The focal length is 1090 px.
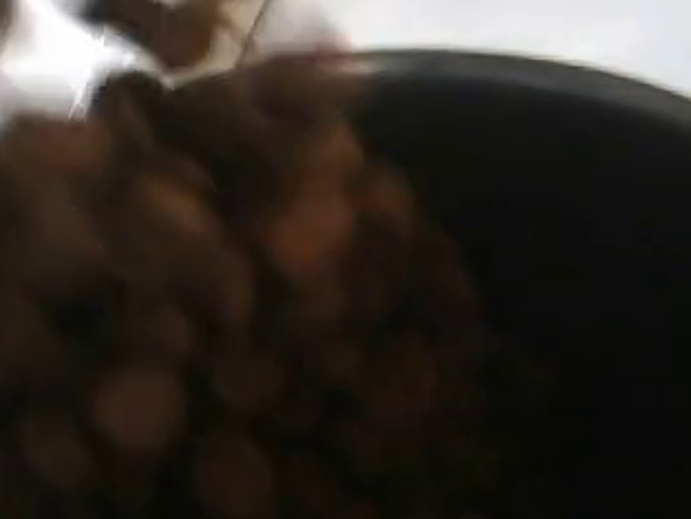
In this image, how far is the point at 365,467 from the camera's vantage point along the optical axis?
109mm

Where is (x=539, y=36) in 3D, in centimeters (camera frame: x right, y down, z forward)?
(9.9, -11.3, 55.5)

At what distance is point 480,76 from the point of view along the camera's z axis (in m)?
0.104

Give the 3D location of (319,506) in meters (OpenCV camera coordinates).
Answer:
(-0.003, 0.024, 0.105)

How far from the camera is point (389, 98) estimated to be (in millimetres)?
109

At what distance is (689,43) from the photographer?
1.741 ft

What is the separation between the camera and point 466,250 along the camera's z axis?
0.119 m

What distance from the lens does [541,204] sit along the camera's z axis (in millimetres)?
111

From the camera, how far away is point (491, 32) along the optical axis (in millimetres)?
563

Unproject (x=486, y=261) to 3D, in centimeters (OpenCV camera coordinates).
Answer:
(1.6, 0.0, 11.9)

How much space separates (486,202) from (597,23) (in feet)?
1.506

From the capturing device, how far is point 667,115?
0.323ft

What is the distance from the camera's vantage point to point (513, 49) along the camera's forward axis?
56.0cm
